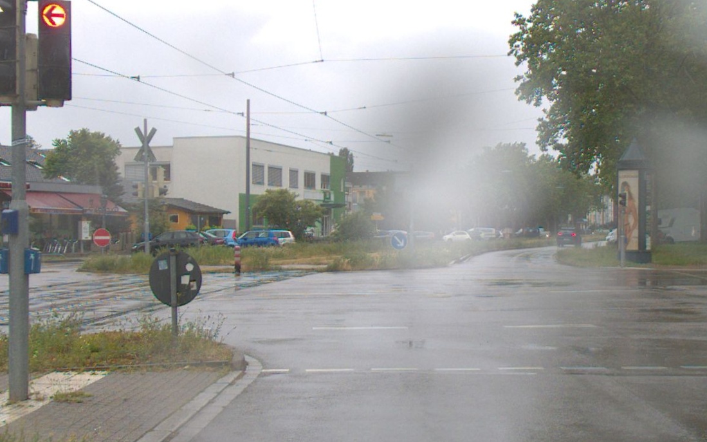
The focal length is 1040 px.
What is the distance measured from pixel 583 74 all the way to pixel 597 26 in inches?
148

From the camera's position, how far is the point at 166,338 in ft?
37.0

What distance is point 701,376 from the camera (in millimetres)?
10505

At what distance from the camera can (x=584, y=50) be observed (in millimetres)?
50879

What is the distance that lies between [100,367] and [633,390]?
5298mm

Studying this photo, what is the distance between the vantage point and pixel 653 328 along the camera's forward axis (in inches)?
589

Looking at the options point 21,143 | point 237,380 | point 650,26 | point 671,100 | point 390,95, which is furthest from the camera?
point 650,26

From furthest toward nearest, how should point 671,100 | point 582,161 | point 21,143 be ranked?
point 582,161 > point 671,100 > point 21,143

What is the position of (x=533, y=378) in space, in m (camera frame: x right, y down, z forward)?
(1.78, 1.49, 10.21)

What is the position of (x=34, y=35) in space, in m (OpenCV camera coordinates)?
(-2.73, -1.52, 9.05)

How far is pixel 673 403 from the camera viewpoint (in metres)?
8.95

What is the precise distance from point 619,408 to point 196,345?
4664 mm

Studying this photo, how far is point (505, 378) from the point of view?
403 inches

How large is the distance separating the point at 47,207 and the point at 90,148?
35.3ft

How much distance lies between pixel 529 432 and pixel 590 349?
5306mm

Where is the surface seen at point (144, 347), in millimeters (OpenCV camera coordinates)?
(-2232, 1287, 11225)

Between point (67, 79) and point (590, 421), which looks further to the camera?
point (67, 79)

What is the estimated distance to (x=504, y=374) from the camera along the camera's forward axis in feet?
34.3

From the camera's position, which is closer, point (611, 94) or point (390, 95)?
point (390, 95)

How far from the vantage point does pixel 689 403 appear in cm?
877

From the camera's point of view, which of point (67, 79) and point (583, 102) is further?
point (583, 102)

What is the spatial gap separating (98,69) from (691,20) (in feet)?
161

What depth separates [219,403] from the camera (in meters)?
8.96
